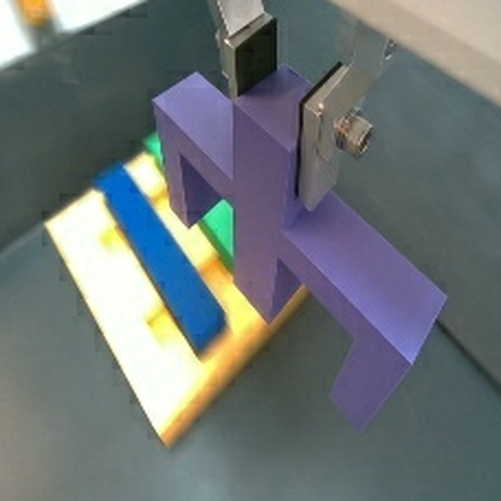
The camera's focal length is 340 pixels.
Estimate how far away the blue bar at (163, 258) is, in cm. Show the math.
Physical size ≈ 19.6 cm
Opposite edges: (109, 172), (212, 336)
Size in pixels = √((212 - 109)² + (336 - 172)²) = 194 px
Depth = focal length · physical size / size in pixels = 340 · 19.6 / 194 = 34.4 cm
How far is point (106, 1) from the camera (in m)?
0.454
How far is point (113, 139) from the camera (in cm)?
49.0
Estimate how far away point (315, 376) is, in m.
0.392
